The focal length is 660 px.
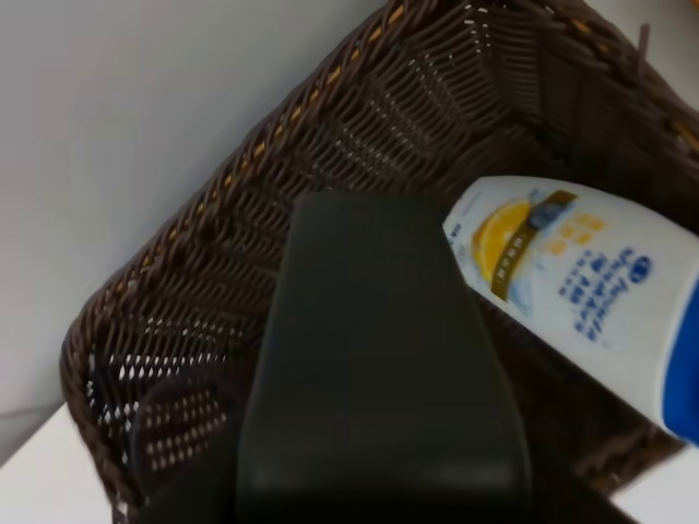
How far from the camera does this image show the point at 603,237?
240mm

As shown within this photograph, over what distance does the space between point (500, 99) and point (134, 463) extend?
0.883ft

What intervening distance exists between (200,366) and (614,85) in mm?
284

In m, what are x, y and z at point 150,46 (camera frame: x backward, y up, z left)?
(-0.388, 0.124, 0.116)

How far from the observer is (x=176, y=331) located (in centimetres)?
40.1

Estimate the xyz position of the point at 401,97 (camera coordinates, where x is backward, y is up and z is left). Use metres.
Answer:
(-0.350, 0.085, -0.027)

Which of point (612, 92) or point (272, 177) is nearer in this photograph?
point (612, 92)

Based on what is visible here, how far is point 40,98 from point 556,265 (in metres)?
0.31

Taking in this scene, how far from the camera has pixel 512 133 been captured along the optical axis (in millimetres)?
356

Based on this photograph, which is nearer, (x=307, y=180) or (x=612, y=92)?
(x=612, y=92)

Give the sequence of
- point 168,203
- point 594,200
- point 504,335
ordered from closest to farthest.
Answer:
1. point 594,200
2. point 504,335
3. point 168,203

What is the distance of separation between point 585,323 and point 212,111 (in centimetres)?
27.1

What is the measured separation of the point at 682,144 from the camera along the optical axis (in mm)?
249

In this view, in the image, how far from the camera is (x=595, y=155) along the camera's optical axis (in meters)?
0.31

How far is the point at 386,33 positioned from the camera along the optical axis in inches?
12.20

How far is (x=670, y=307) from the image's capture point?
21.5cm

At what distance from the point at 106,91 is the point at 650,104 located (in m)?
0.30

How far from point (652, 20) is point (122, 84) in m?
0.29

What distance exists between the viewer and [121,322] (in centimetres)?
37.7

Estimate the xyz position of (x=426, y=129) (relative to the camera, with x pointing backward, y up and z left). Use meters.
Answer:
(-0.367, 0.072, -0.042)

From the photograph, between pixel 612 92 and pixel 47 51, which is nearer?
pixel 612 92

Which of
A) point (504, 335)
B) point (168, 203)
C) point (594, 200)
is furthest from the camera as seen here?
point (168, 203)

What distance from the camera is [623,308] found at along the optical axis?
0.23 m
